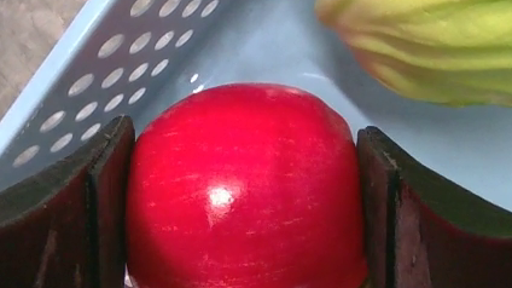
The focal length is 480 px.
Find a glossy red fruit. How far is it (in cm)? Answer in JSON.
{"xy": [245, 251], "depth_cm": 10.5}
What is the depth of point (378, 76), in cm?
13.1
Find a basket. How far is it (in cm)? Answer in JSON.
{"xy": [202, 5], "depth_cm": 15.8}
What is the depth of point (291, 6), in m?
0.182
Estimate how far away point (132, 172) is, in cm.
11.9
